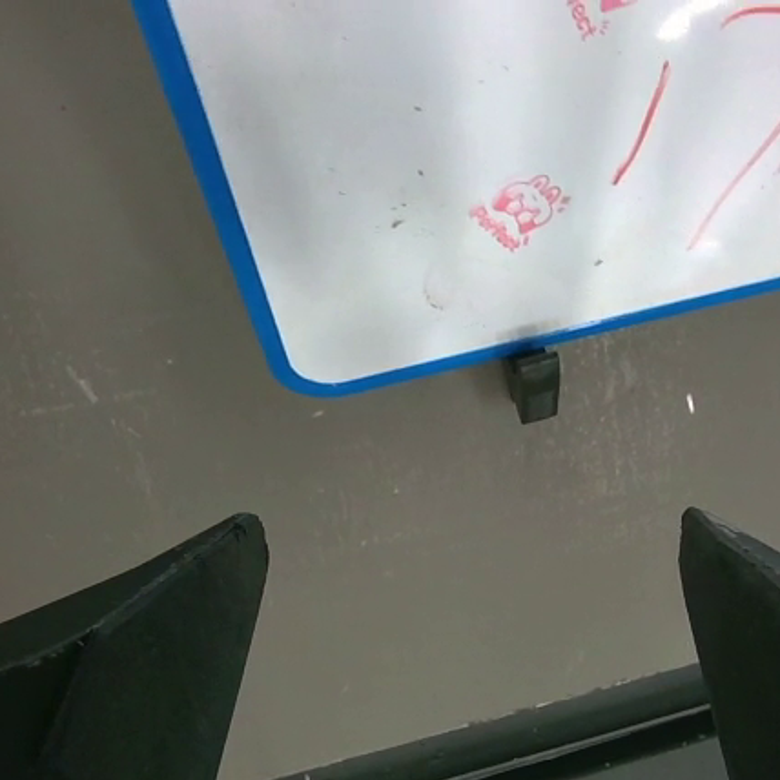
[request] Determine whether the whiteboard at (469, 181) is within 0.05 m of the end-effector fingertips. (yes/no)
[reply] No
